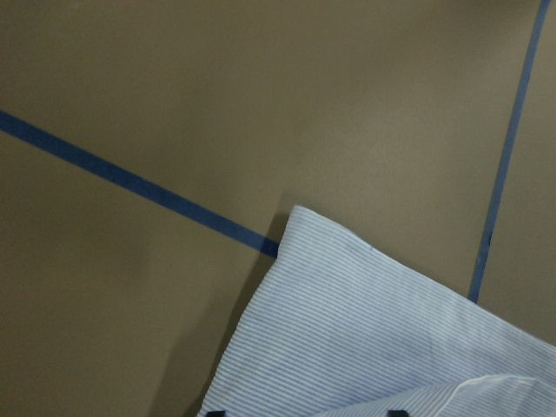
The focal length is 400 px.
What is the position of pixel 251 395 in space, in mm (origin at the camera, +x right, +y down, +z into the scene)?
(-15, 106, 231)

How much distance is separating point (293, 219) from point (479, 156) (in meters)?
0.18

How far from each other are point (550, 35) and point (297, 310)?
1.192 ft

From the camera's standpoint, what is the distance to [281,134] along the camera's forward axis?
0.27m

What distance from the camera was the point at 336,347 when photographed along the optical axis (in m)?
0.25

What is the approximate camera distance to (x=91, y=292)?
222 millimetres

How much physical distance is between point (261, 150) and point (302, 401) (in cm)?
15.8

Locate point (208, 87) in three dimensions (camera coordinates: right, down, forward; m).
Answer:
(-0.045, -0.080, 0.261)

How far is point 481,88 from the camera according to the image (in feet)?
1.12

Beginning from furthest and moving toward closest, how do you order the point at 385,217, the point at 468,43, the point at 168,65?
the point at 468,43 > the point at 385,217 > the point at 168,65

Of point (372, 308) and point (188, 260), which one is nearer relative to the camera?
point (188, 260)

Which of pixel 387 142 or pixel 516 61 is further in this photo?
pixel 516 61

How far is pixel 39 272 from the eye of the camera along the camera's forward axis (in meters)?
0.21

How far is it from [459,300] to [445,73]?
0.596 ft

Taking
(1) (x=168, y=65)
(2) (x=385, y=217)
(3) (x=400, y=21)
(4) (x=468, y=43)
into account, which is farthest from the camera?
(4) (x=468, y=43)

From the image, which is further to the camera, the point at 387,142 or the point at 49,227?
the point at 387,142

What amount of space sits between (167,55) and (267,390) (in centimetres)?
21.3

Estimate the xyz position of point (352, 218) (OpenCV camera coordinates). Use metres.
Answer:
(0.052, 0.005, 0.283)

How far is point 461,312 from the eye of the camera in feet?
0.95

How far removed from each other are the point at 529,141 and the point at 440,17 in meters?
0.13

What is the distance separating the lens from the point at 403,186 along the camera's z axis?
301mm

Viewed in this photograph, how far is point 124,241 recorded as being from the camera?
9.09 inches

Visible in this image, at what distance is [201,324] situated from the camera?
0.782 feet
